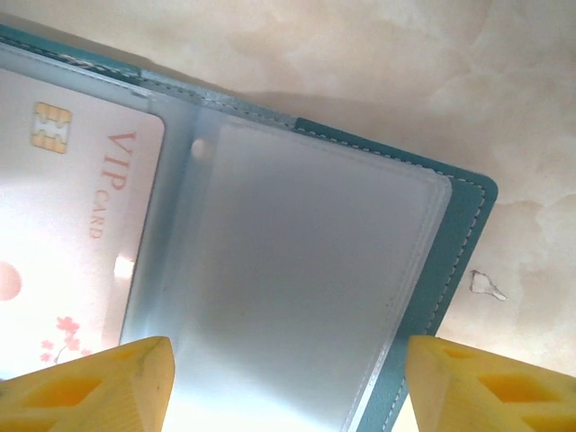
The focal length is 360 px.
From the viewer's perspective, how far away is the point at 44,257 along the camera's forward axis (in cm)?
9.7

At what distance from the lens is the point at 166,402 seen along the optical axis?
0.293ft

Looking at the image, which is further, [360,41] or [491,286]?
[491,286]

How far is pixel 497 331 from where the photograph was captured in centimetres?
12.2

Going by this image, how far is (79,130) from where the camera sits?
9.0 centimetres

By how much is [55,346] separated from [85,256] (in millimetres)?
31

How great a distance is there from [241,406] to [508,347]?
0.095 m

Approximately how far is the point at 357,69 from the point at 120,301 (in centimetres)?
9.4

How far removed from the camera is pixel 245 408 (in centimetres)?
9.9

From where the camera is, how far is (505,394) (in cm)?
7.2

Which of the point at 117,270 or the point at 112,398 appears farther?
the point at 117,270

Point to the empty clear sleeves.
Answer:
(297, 269)

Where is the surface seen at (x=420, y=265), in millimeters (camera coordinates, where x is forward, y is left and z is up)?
(94, -35, -12)

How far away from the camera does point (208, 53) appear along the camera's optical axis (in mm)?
94

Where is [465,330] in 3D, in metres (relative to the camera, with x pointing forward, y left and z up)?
(0.121, -0.061, -0.038)

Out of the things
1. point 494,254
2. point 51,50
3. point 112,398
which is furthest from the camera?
point 494,254

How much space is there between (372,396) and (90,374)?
0.244ft

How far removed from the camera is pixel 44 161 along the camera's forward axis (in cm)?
9.1
